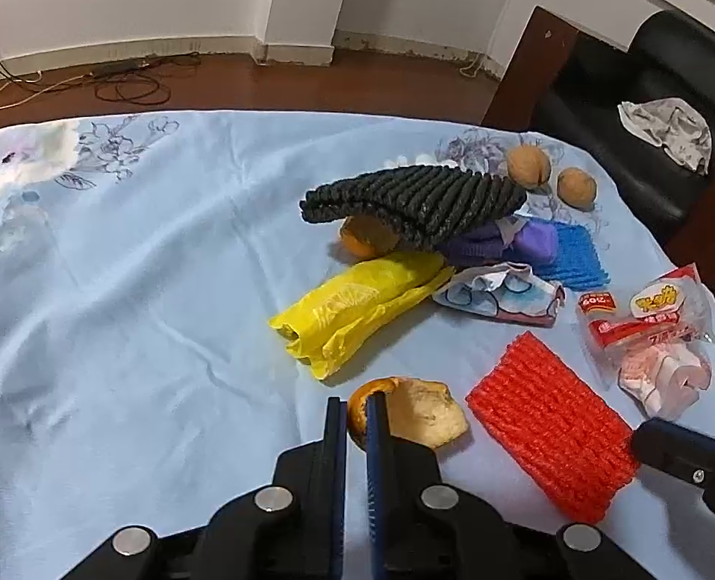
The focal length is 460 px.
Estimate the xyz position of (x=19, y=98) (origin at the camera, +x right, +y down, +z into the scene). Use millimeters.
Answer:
(-1057, -604, 1057)

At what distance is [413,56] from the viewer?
2019mm

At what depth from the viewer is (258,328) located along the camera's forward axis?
0.660 ft

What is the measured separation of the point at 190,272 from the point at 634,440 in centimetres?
22.1

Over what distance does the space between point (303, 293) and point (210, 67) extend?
150.9 cm

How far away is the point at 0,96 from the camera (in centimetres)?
104.1

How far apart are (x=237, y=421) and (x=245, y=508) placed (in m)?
0.100

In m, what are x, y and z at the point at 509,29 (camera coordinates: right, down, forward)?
(0.791, -1.354, 2.016)

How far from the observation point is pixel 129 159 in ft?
0.795

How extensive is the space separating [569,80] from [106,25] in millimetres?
1499

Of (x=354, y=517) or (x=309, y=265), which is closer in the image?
(x=354, y=517)

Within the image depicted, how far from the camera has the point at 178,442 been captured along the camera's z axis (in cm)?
15.6

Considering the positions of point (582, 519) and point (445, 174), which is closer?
point (582, 519)

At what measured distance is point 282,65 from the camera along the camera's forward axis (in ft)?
5.107

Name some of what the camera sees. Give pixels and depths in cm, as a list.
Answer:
- yellow bag (354,307): 19.2 cm
- orange peel (425,411): 15.9 cm

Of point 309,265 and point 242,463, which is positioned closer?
point 242,463

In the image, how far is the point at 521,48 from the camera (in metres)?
1.188

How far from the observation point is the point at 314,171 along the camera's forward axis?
0.926 ft
